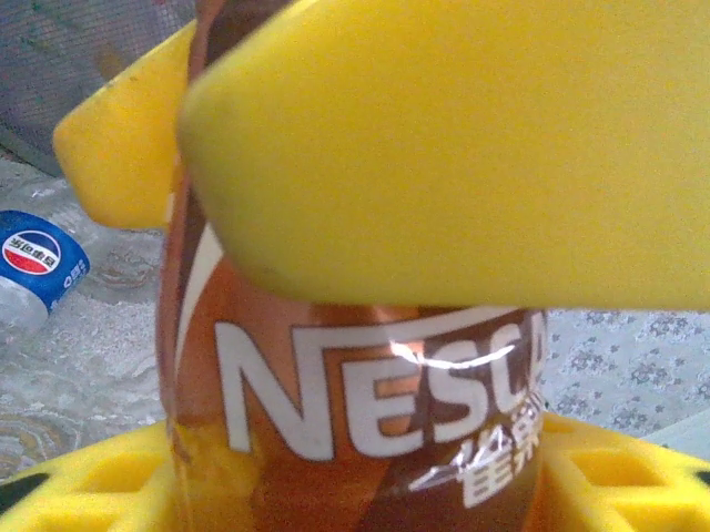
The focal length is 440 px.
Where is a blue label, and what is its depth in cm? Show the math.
Position in the image: (42, 259)
Edge pixels: (14, 282), (54, 226)
Size in the image = sqrt((54 - 14)**2 + (282 - 226)**2) = 69 px
True size ~ 3.9 cm
Depth = focal length * true size / size in the image = 440 * 3.9 / 69 = 24.9 cm
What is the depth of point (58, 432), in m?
0.250
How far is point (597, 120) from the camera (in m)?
0.031
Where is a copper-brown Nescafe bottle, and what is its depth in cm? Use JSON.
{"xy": [322, 418], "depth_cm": 5.2}
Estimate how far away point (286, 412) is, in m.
0.053
